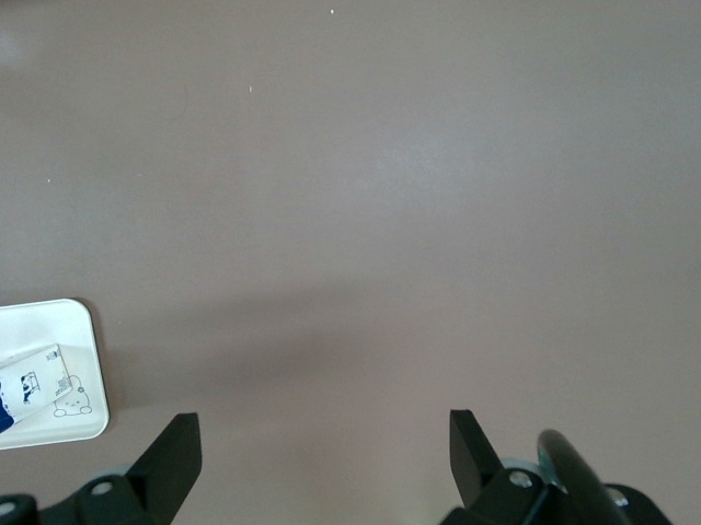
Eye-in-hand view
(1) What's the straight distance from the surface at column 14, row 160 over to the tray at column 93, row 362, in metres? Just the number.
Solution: 0.320
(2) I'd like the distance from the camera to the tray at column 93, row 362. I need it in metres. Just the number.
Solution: 0.643
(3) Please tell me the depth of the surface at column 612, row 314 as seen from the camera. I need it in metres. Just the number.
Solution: 0.629
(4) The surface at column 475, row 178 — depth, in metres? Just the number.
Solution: 0.611
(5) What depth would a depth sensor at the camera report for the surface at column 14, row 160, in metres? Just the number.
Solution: 0.616
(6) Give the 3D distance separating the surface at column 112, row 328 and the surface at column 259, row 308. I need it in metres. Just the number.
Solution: 0.228
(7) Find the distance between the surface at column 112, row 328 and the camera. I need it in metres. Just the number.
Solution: 0.640
